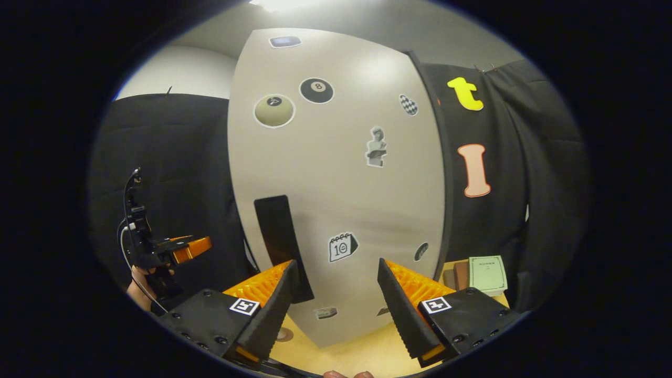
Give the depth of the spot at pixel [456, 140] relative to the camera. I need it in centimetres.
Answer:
About 67.0 cm.
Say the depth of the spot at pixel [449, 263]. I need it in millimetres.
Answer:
That's 647 mm.
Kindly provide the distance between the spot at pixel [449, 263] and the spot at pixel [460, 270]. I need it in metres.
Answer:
It's about 0.140 m.
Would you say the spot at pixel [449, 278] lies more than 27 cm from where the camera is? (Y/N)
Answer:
Y
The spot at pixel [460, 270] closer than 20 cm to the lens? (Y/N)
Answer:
N
